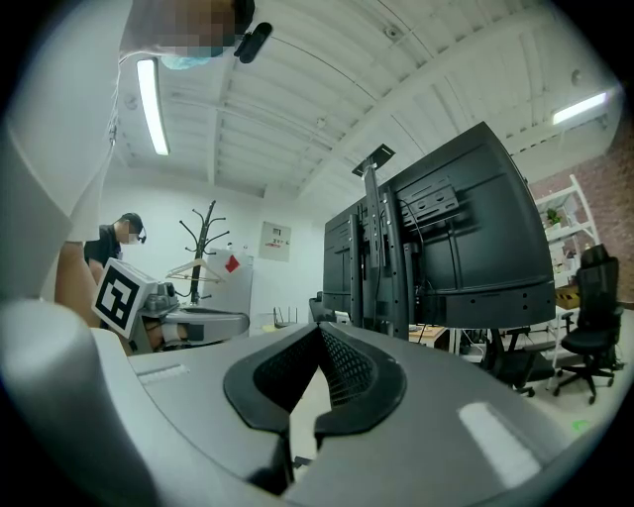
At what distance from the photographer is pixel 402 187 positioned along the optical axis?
61.2 centimetres

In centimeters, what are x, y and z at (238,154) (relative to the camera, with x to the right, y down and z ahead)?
(-118.5, -142.0, 180.9)

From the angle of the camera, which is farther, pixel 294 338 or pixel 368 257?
pixel 368 257

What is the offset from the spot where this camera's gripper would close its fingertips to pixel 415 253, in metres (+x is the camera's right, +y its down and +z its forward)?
(0.366, -0.049, 0.396)

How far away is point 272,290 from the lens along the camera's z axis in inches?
82.50

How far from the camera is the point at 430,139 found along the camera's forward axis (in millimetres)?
1393

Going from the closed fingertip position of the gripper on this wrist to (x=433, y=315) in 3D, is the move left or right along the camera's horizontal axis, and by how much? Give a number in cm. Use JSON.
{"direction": "right", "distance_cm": 38.3}

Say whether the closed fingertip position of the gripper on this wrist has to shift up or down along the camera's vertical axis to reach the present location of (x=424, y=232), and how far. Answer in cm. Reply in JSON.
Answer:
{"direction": "up", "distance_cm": 12.7}

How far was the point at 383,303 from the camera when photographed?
0.569 meters

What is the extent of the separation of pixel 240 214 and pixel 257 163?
833mm

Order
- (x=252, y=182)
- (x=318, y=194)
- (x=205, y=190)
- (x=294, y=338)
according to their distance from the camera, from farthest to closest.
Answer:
(x=318, y=194) → (x=252, y=182) → (x=205, y=190) → (x=294, y=338)

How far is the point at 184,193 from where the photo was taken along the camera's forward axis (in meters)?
1.810

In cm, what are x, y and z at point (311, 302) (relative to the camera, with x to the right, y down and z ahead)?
(-12.4, 82.2, 234.4)

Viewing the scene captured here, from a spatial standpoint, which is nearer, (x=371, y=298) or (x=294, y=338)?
(x=294, y=338)

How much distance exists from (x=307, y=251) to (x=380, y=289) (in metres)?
2.000

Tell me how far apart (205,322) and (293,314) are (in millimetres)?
1945

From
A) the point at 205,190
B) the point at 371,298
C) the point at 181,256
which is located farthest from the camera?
the point at 205,190

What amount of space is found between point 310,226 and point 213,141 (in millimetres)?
1972

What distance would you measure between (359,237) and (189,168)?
2947 mm

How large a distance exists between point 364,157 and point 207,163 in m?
2.255

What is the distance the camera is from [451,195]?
34.7 centimetres

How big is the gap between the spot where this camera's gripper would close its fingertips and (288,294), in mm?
2229

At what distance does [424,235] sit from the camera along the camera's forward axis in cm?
49.5

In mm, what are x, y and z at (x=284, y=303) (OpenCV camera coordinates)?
(-515, 775, 2140)

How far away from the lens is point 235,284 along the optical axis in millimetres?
1525

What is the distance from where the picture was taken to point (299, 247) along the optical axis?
8.104 ft

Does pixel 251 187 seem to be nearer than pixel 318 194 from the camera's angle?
Yes
